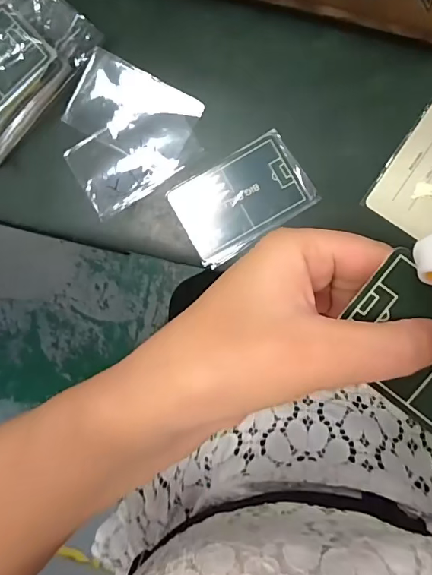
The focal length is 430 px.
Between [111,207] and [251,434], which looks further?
[251,434]

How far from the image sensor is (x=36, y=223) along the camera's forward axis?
0.314 metres

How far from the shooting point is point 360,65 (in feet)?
0.843

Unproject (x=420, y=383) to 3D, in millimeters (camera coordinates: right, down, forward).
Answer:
(84, 35, 182)

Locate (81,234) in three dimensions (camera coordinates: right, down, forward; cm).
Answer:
(-9.3, -4.4, 30.9)

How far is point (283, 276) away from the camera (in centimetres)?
16.9

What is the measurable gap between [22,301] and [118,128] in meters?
0.994

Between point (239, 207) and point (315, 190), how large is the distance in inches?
2.06

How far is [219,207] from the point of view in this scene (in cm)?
29.1

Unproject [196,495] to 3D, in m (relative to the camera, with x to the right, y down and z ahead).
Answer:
(-0.012, 0.153, 0.387)

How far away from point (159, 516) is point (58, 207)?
10.41 inches

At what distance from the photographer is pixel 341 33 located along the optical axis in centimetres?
25.4

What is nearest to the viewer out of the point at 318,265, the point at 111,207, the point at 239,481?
the point at 318,265

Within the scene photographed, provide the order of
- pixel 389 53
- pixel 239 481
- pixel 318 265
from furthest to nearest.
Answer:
pixel 239 481, pixel 389 53, pixel 318 265

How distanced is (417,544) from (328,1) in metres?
0.306

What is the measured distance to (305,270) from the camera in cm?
17.6

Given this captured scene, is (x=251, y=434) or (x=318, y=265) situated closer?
(x=318, y=265)

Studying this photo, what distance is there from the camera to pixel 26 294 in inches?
46.17

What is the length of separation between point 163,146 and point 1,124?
10.9 centimetres

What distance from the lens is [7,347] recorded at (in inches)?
47.99

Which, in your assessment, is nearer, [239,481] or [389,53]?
[389,53]

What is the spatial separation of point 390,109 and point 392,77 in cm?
2.1

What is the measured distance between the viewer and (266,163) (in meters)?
0.282
